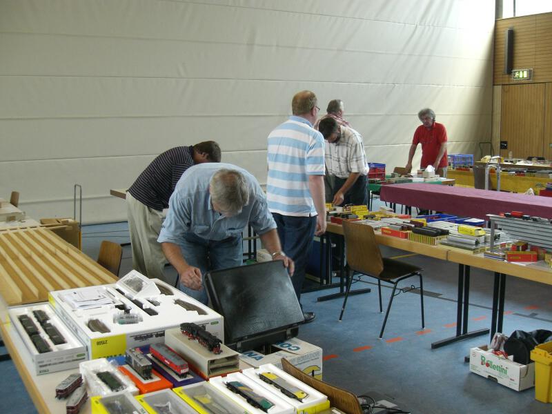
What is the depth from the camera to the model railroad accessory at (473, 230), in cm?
390.0
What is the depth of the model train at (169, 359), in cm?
184.7
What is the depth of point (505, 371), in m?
3.601
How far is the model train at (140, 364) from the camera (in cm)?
186.1
